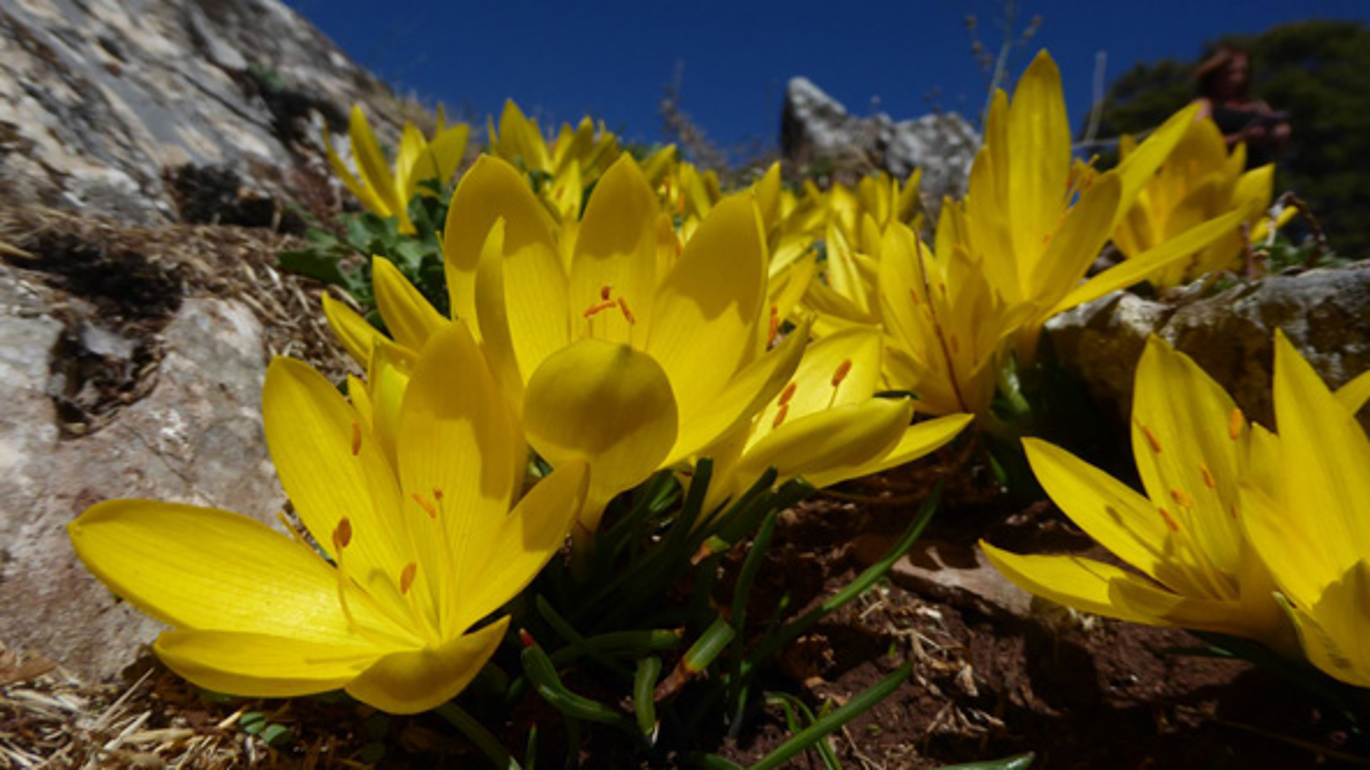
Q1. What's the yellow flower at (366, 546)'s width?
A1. 6.5 cm

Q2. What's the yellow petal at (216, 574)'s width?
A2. 1.7 cm

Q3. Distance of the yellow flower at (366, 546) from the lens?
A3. 14.4 cm

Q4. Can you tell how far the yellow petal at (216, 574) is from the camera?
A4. 13.6 cm

